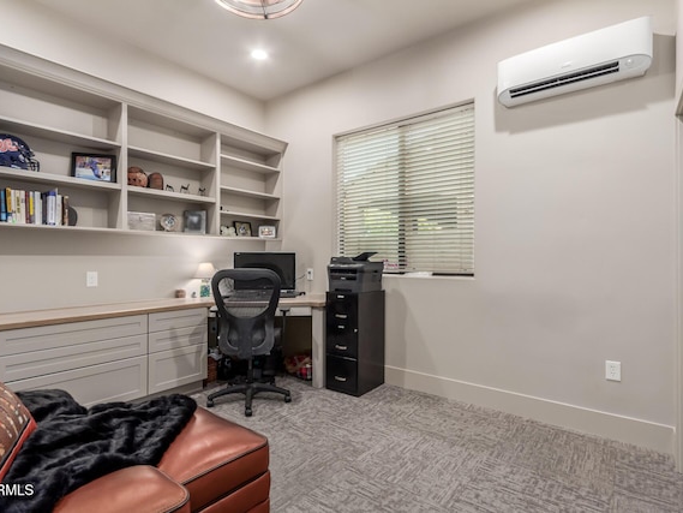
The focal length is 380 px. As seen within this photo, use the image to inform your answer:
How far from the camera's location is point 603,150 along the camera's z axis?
2487mm

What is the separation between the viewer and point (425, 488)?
1.93 metres

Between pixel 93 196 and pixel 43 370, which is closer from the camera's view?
pixel 43 370

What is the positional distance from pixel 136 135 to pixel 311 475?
306cm

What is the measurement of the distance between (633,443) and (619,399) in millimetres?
259

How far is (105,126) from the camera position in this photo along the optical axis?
3.09 metres

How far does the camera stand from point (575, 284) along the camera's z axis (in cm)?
259

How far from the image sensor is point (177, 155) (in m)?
3.61

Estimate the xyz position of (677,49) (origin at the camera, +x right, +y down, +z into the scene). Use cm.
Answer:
(188, -115, 218)

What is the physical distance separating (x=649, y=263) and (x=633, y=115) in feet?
2.99

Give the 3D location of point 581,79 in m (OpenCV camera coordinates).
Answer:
(1.52, -1.12, 2.45)

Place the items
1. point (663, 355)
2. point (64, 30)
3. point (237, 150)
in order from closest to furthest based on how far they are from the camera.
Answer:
point (663, 355) → point (64, 30) → point (237, 150)

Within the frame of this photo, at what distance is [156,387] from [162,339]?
368 mm

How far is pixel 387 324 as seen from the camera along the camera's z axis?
11.5 ft

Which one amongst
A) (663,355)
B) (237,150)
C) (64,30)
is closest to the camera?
(663,355)

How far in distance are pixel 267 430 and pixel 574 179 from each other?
8.69 ft

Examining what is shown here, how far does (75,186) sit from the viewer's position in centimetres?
284

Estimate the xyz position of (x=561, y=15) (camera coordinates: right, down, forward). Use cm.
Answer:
(150, -165, 264)

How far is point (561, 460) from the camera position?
86.1 inches

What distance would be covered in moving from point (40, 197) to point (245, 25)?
6.47 feet

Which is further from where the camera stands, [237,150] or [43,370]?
[237,150]

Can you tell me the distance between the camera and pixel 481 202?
118 inches

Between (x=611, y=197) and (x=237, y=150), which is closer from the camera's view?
(x=611, y=197)
